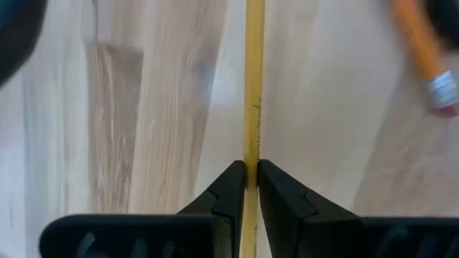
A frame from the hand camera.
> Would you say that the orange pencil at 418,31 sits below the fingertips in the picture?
No.
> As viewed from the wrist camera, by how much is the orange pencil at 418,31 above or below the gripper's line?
Up: 6.2 cm.
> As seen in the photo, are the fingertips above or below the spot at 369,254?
Above.
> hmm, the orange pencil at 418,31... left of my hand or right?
Right.
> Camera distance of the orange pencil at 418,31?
About 9.7 cm.
